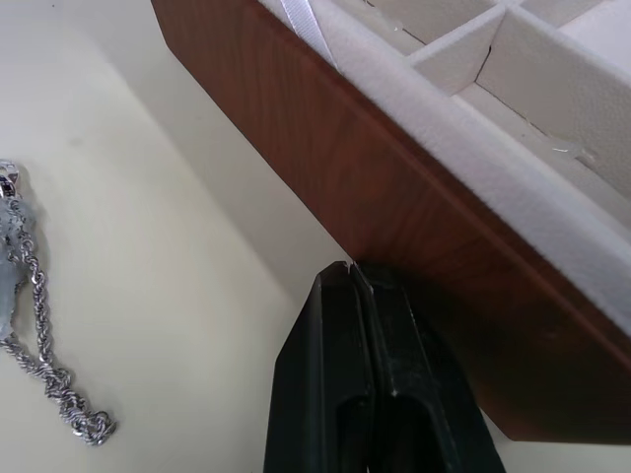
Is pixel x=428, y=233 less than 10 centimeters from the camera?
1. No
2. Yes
2. Yes

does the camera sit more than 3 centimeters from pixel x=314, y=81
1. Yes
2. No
1. Yes

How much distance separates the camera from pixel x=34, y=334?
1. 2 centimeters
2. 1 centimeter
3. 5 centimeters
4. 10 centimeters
4. 10 centimeters

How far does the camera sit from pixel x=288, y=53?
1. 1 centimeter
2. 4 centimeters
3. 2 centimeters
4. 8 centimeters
4. 8 centimeters

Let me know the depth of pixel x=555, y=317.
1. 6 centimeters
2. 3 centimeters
1. 6 centimeters

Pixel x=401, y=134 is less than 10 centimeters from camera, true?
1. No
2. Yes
2. Yes

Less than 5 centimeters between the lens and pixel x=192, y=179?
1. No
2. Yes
1. No

